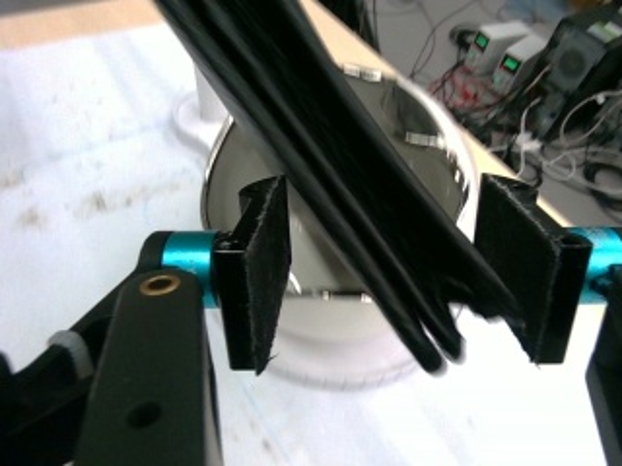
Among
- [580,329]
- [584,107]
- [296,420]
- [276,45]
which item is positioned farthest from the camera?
[584,107]

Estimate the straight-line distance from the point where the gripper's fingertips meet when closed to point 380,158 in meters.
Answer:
0.031

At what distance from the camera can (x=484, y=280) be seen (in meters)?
0.089

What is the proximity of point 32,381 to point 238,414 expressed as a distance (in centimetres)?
16.7

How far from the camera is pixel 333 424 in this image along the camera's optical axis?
21.6cm

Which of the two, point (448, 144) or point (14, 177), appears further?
point (14, 177)

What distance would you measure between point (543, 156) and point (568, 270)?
1.412 meters

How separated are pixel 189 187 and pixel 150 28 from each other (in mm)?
201

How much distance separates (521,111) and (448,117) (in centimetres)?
134.2

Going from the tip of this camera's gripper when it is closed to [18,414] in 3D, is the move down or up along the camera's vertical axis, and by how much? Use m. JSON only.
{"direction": "down", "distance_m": 0.018}

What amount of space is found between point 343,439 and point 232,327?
158 millimetres

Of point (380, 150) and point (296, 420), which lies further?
point (296, 420)

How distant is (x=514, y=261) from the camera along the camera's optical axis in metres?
0.094

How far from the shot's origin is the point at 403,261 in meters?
0.098

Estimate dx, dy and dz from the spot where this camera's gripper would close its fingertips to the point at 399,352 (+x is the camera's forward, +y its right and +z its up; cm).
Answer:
(11.5, 2.9, -5.9)

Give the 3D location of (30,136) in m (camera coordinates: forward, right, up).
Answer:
(0.313, -0.195, 0.067)

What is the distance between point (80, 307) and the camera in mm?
243

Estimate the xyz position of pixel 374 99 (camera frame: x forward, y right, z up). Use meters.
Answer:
(0.207, 0.032, 0.066)

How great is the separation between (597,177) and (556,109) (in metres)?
0.251

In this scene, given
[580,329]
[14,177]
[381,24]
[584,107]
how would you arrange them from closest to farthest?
[580,329], [14,177], [584,107], [381,24]

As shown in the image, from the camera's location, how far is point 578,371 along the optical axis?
23.8cm

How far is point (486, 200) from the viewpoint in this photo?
4.52 inches

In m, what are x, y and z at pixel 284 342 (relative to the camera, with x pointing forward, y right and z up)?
(0.226, -0.013, -0.058)

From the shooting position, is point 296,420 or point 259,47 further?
point 296,420

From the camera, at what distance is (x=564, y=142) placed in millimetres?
1317

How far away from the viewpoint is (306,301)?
6.58 inches

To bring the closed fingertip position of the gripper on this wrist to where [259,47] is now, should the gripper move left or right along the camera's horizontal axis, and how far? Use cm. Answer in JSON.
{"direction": "left", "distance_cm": 3.0}
